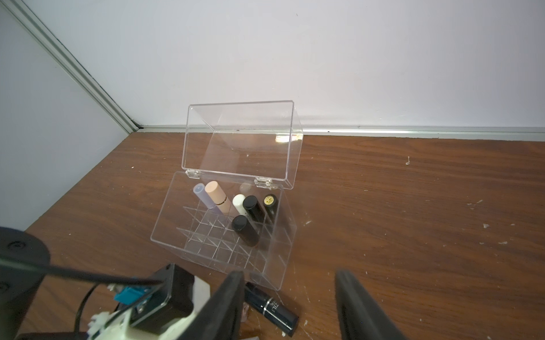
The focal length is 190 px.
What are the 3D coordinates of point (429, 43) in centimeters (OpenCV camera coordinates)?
(22.8, -17.3, 26.9)

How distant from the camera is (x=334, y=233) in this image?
286 millimetres

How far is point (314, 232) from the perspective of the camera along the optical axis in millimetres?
294

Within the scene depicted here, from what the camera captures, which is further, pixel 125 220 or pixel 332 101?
pixel 125 220

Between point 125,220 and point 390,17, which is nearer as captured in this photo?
point 390,17

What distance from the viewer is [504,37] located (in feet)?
0.770

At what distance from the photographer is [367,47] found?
0.985ft

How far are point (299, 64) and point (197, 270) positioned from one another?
0.376m

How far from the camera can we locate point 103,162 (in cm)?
62.0

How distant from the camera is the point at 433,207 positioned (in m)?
0.274

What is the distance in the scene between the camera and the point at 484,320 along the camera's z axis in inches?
7.42

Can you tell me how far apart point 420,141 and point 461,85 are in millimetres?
102

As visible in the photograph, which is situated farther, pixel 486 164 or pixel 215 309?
pixel 486 164

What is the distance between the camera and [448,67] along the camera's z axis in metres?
0.280

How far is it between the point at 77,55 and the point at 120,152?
25.7cm

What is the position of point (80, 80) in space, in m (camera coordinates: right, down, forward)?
(-0.544, -0.237, 0.566)

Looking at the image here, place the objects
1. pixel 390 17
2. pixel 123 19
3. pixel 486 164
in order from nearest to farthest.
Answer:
1. pixel 390 17
2. pixel 486 164
3. pixel 123 19

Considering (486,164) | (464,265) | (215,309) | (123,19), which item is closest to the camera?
(215,309)

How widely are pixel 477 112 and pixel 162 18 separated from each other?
591mm

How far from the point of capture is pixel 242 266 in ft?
0.938

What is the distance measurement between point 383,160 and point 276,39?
283mm

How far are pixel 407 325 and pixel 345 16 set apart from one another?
38.3 cm

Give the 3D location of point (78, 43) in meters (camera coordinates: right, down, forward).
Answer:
(-0.488, -0.299, 0.504)
